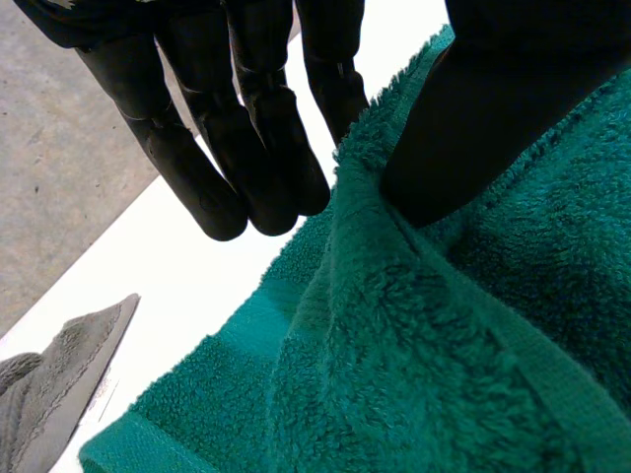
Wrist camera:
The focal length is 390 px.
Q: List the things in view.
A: Black robotic hand, green towel, grey cloth, white surface, speckled floor
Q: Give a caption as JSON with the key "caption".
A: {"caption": "A black robotic hand at a green towel on a white surface"}
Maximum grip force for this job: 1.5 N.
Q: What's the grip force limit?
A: The maximum grip force is 1.5 N.
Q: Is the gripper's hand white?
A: No, the hand's fingers are black.
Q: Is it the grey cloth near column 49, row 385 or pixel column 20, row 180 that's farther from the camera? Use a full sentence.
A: Of the grey cloth near column 49, row 385 and pixel column 20, row 180, the one sitting further away is pixel column 20, row 180.
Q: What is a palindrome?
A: A palindrome is a word or phrase that reads the same forwards and backwards.
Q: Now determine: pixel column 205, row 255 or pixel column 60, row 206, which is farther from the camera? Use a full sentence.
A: Between pixel column 205, row 255 and pixel column 60, row 206, the object deeper in the scene is pixel column 60, row 206.
